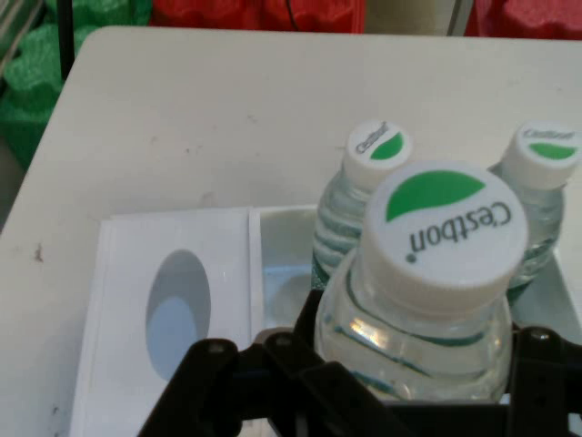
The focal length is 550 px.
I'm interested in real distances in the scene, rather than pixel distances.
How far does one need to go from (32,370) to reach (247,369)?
0.33 m

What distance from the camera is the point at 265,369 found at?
13.1cm

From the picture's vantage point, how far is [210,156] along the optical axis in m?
0.52

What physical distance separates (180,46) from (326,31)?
216 mm

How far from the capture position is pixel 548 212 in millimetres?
279

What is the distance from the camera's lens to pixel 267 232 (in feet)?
1.30

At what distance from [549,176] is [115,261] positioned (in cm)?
25.9

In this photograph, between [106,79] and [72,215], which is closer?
[72,215]

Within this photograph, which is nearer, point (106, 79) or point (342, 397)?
point (342, 397)

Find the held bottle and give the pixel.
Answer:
(427, 291)

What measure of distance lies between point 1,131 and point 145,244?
443mm

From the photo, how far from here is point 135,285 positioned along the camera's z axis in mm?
350

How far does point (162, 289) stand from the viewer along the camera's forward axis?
0.38 m

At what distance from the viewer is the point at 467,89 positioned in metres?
0.56

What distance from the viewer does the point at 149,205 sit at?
48.5 cm

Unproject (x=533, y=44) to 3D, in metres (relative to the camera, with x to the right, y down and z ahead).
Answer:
(0.262, -0.189, 0.602)

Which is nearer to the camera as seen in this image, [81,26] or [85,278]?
[85,278]

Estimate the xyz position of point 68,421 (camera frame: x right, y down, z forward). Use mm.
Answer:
(-152, 139, 379)
